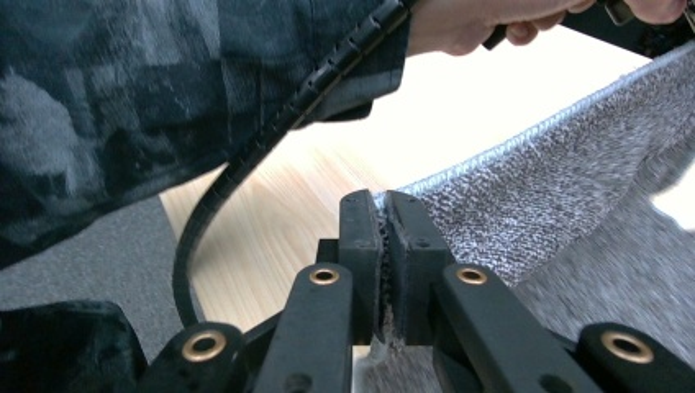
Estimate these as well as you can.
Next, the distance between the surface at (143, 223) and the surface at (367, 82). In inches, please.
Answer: Straight-line distance, the surface at (143, 223) to the surface at (367, 82): 47.6 in.
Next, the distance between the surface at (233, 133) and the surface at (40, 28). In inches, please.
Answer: Straight-line distance, the surface at (233, 133) to the surface at (40, 28): 3.0 in.
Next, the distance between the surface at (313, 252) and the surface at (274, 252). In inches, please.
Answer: Straight-line distance, the surface at (313, 252) to the surface at (274, 252): 1.1 in.
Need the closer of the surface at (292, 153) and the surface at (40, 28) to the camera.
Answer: In this photo, of the surface at (292, 153) and the surface at (40, 28), the one closer to the camera is the surface at (40, 28).
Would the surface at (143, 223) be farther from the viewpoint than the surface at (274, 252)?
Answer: yes
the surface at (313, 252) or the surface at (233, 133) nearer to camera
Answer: Between the surface at (313, 252) and the surface at (233, 133), the one more in the foreground is the surface at (233, 133).
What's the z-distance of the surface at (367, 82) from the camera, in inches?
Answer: The camera is separated from the surface at (367, 82) by 7.0 in.
